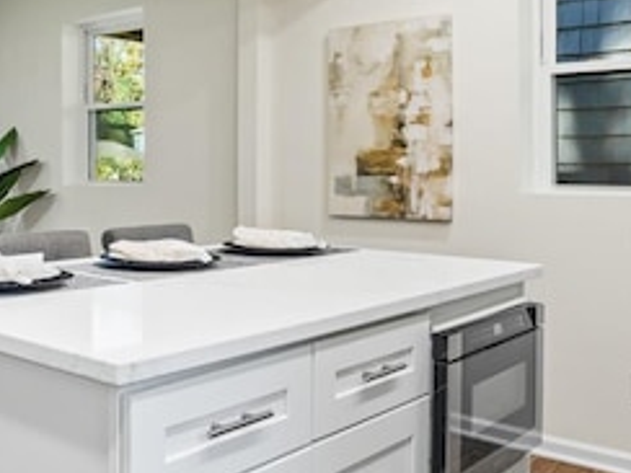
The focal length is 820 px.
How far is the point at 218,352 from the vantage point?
1.39 m

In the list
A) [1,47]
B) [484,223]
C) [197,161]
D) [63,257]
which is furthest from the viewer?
[1,47]

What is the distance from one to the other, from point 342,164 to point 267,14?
0.92m

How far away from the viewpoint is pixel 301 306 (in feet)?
5.83

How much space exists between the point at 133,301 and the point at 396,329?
2.01 feet

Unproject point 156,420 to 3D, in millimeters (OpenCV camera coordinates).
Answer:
(-259, 294, 1320)

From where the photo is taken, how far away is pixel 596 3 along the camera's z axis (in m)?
3.80

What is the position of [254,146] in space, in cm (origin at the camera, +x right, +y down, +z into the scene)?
(-33, -48, 431)

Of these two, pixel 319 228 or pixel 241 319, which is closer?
pixel 241 319

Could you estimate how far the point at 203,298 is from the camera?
1.83 metres

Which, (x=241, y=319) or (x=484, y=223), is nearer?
(x=241, y=319)

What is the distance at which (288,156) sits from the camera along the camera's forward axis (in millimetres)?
4358

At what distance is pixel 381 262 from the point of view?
2.64 m

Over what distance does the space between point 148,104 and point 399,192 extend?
5.61 ft

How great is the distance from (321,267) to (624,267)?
1.68m

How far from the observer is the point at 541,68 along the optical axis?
389 cm

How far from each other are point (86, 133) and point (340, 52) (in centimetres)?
210

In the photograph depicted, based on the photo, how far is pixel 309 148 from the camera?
4284mm

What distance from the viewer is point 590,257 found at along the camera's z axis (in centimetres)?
373

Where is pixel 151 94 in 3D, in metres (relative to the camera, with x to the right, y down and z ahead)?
(-1.00, -0.87, 4.83)

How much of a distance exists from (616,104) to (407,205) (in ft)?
3.12

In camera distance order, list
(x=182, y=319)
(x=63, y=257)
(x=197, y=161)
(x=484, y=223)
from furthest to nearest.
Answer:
(x=197, y=161), (x=484, y=223), (x=63, y=257), (x=182, y=319)

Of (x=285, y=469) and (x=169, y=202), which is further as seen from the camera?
(x=169, y=202)
